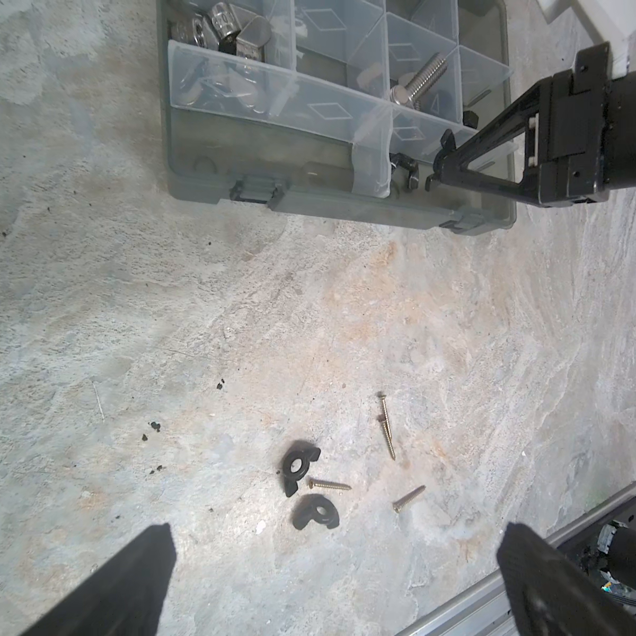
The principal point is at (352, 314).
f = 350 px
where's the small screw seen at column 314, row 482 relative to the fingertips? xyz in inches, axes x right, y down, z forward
(-0.7, 2.2, 7.4)

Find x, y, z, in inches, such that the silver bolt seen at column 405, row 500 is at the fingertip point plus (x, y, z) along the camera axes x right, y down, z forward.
(2.5, 3.4, 9.0)

